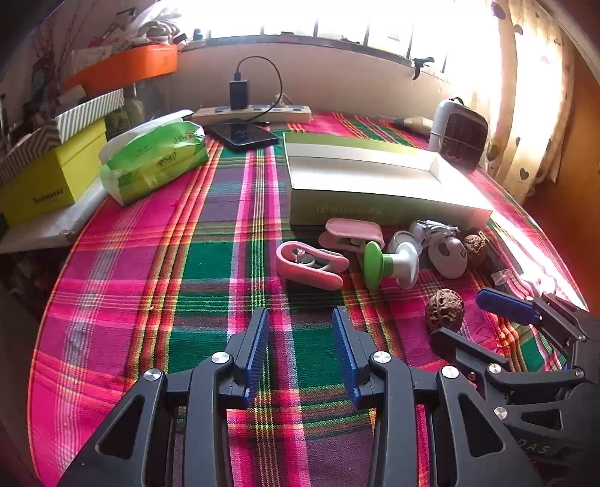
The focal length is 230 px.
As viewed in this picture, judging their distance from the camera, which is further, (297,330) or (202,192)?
(202,192)

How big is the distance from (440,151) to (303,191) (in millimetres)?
326

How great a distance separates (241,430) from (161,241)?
0.522 feet

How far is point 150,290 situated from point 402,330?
0.178 metres

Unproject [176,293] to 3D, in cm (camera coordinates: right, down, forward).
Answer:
(-8.6, 2.7, 14.4)

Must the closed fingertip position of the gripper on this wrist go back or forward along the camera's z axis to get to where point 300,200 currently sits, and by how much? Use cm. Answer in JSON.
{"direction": "forward", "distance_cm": 4.9}

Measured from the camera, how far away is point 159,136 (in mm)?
220

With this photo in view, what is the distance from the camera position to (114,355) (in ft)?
0.341

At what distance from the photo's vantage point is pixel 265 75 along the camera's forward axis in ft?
1.521

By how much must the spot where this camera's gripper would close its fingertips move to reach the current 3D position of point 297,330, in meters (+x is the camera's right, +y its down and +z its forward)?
(-0.001, 0.011, 0.005)

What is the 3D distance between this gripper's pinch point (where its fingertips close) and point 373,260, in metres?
0.058

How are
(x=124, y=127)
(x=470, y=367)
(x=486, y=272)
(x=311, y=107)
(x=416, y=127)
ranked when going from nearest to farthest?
(x=470, y=367) < (x=486, y=272) < (x=124, y=127) < (x=416, y=127) < (x=311, y=107)

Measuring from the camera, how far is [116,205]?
0.204 metres

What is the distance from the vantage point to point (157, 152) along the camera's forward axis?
0.216 meters

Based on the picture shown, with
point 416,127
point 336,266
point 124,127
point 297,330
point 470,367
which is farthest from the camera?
point 416,127

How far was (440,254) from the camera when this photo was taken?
0.171m

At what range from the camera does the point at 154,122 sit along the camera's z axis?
19.6cm

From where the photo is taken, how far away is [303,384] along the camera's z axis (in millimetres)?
113

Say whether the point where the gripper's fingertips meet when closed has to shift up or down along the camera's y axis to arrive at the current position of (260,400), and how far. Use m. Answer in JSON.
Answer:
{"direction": "down", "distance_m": 0.043}

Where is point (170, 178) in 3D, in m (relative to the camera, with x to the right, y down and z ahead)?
(-0.153, -0.090, 0.231)

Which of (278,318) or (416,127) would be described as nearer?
(278,318)

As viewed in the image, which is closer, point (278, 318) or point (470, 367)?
point (470, 367)

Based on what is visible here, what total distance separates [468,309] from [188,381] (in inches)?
7.82

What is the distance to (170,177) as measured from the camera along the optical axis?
23.0cm

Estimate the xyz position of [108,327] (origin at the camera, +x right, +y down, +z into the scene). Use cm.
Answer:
(-13.6, 5.2, 11.6)

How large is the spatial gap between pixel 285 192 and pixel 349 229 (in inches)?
3.76

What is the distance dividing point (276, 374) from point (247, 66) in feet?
2.135
